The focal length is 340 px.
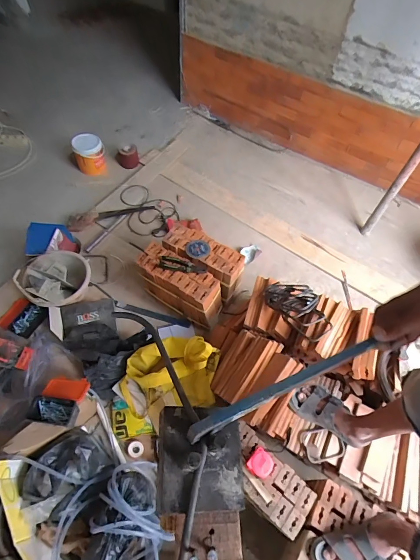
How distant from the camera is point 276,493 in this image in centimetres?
93.8

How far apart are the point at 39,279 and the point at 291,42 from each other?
5.194ft

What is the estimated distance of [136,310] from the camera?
4.695 feet

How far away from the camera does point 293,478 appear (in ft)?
3.147

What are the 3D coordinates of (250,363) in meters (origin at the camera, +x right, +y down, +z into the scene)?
(0.132, 0.275, 1.102)

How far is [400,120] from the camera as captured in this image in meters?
1.685

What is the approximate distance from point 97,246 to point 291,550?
4.419ft

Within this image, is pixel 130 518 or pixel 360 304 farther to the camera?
pixel 360 304

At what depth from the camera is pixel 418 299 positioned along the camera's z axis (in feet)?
1.380

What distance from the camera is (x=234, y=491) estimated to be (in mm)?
320

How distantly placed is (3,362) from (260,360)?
0.901 meters

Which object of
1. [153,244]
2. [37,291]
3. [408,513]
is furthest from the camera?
[153,244]

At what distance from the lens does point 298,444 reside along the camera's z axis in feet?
3.428

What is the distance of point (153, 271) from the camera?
1.296m

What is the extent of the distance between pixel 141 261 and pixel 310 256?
844 millimetres

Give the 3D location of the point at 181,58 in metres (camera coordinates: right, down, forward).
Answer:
(-0.171, -1.328, 2.010)

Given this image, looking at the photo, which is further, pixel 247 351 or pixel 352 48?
pixel 352 48

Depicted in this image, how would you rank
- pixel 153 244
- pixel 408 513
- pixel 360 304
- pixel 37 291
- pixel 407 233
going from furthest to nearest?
pixel 407 233 → pixel 360 304 → pixel 153 244 → pixel 37 291 → pixel 408 513

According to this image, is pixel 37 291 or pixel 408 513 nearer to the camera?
pixel 408 513

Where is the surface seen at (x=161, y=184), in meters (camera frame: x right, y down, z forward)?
(-0.268, -0.527, 1.854)

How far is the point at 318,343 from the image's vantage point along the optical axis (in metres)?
1.060

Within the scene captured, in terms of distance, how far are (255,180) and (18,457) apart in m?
1.643

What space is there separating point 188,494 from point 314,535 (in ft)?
2.638
